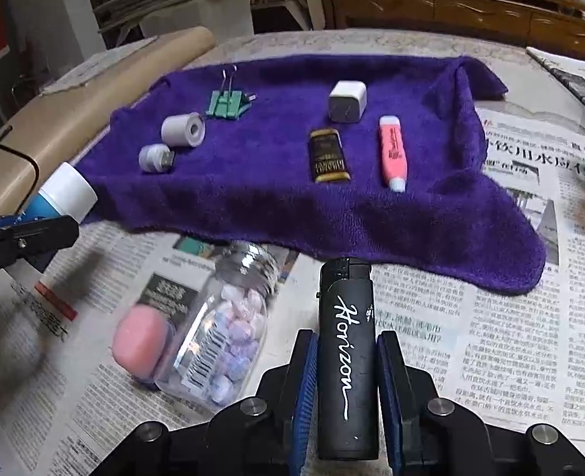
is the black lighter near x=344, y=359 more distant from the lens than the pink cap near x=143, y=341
nope
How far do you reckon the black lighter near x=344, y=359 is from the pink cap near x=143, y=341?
The vector from the black lighter near x=344, y=359 to the pink cap near x=143, y=341 has a length of 9 centimetres.
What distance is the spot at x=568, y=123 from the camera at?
The spot at x=568, y=123 is at a depth of 24 centimetres.
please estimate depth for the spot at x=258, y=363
From where the picture was taken, the spot at x=258, y=363 is about 16 centimetres away.
